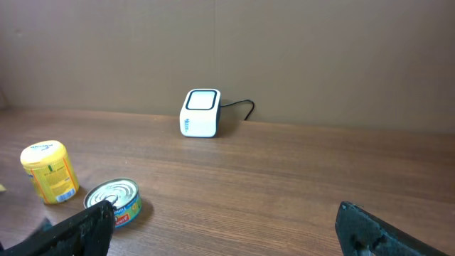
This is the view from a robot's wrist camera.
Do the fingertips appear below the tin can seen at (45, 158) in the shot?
Yes.
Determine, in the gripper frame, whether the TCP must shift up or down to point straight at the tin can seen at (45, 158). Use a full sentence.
For pointing at the tin can seen at (45, 158), the required vertical shift in the gripper's own frame is down.
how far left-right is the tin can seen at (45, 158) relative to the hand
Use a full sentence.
In the left-right direction, the tin can seen at (45, 158) is displaced from the claw by 26.6 centimeters left.
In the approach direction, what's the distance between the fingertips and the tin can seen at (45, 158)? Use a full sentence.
The axial distance from the jaws to the tin can seen at (45, 158) is 21.2 centimeters.
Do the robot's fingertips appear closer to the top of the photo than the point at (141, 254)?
Yes.
